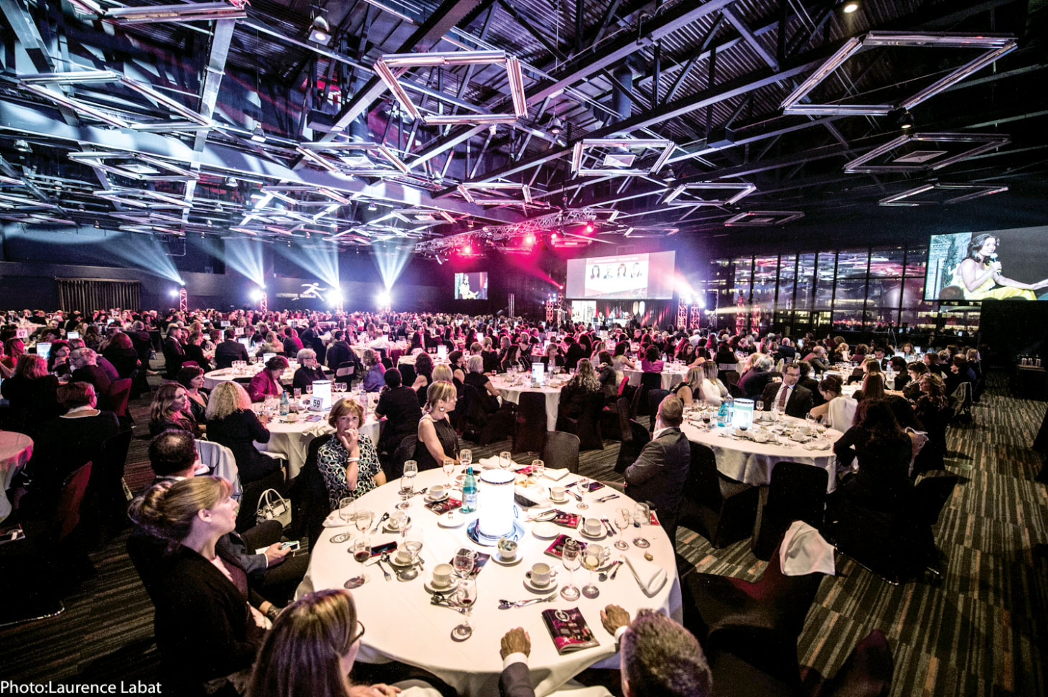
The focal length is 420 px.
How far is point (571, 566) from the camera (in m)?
1.964
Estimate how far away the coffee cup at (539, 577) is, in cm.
188.5
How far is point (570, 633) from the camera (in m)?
1.657
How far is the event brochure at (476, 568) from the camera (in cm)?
211.5
